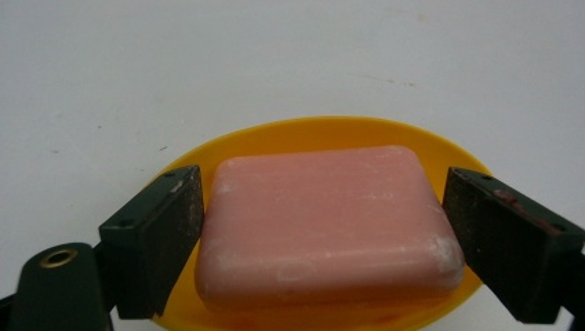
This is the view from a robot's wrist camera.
Input: Figure out whether pixel (26, 192) or pixel (511, 231) is nearer the camera.
A: pixel (26, 192)
B: pixel (511, 231)
Output: B
Input: From where the camera stands, is pixel (319, 64) or the pink rectangular soap bar @ (324, 224) closer?
A: pixel (319, 64)
B: the pink rectangular soap bar @ (324, 224)
Output: B
Input: Quick one: depth of pixel (141, 312)?
A: 6.6 cm
B: 11.4 cm
C: 19.6 cm
Output: A
